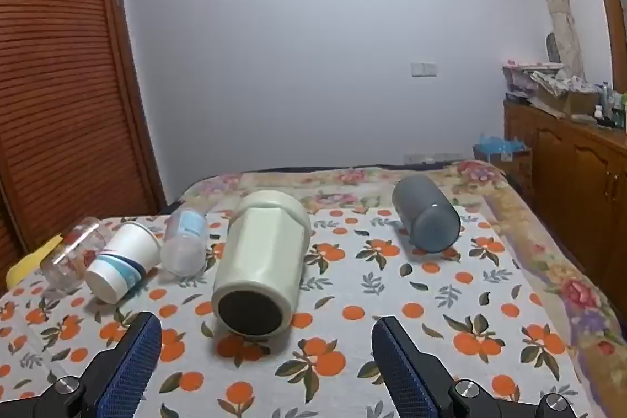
width of the big cream cup near (x=262, y=262)	7 cm
Euclidean distance the blue-grey cup near (x=426, y=215) to the orange-print sheet near (x=276, y=414)	25 cm
estimated depth of the orange-print sheet near (x=276, y=414)	22 cm
the big cream cup near (x=262, y=262) distance to camera	27 cm
